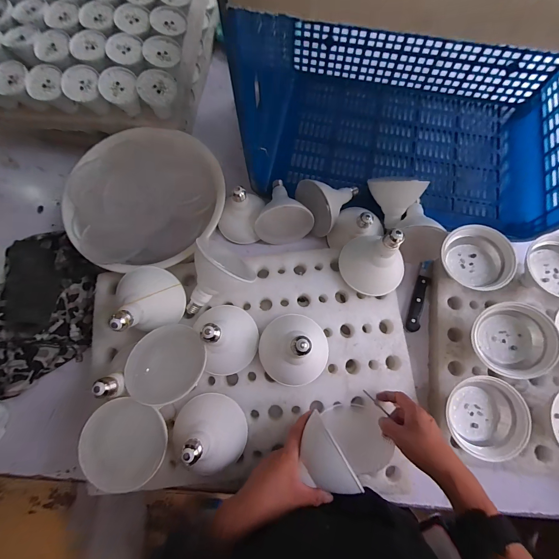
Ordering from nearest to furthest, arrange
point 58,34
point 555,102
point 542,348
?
1. point 542,348
2. point 58,34
3. point 555,102

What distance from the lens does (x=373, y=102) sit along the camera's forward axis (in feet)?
2.286

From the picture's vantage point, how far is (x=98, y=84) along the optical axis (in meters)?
0.500

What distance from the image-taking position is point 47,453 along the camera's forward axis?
0.562 metres

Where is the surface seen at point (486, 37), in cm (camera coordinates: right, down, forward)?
(15.5, -18.1, 22.0)

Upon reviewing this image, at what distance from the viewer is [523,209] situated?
0.603 metres

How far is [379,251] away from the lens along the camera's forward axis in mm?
458

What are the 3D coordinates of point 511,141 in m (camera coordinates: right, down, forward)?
(0.541, -0.322, 0.688)

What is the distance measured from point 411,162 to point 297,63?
0.358m

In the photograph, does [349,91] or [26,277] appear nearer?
[26,277]

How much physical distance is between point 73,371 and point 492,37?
75.8 cm

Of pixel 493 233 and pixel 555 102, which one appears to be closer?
pixel 493 233

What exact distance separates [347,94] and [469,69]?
257 millimetres

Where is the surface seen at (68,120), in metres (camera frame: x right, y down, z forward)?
(-0.419, -0.317, 0.586)

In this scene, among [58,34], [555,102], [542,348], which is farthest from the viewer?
[555,102]

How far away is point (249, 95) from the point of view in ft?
1.416

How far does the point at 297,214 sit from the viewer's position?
576 mm

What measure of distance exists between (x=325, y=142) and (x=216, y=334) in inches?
20.49

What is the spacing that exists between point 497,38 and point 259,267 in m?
0.418

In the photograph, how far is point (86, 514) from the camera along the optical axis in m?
1.020

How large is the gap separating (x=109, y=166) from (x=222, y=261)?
259 millimetres

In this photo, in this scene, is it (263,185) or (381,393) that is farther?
(263,185)

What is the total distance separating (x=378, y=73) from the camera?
26.99 inches
